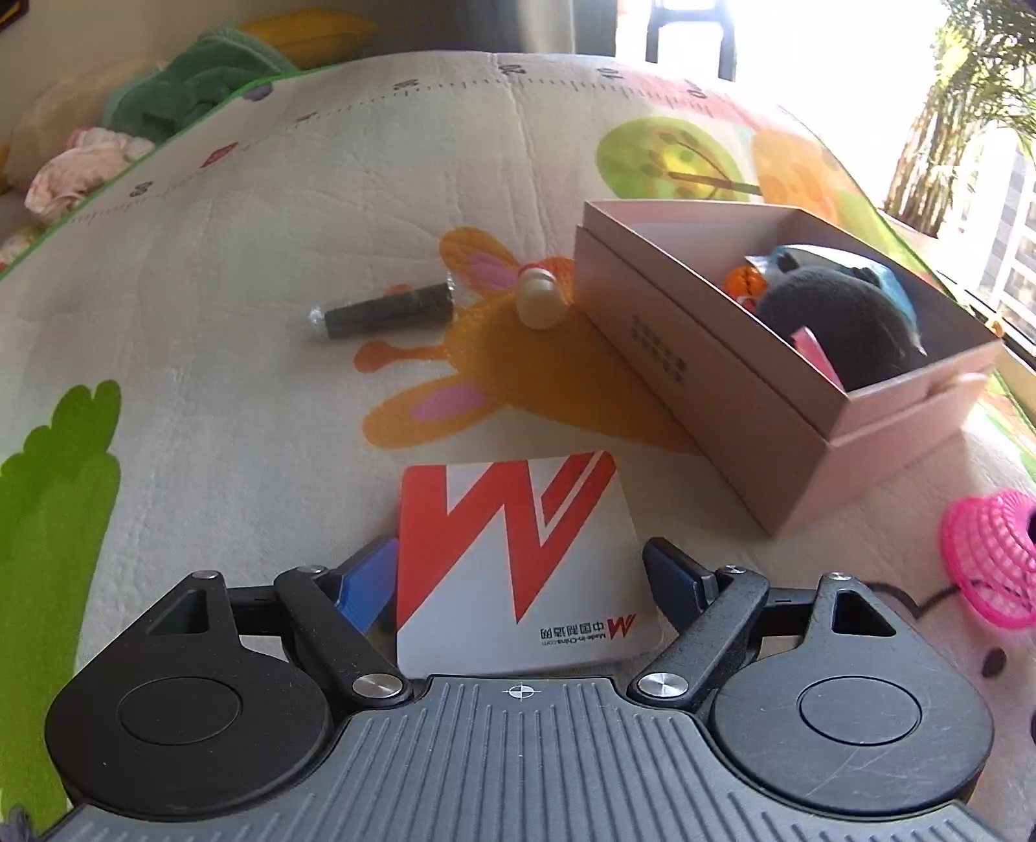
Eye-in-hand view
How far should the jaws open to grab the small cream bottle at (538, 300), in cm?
~3.0 cm.
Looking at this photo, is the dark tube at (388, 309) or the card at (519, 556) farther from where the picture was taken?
The dark tube.
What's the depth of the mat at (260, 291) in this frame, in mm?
~271 mm.
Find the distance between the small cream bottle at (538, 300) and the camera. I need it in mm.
~268 mm.
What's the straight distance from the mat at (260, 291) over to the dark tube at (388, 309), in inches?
~3.7 in.
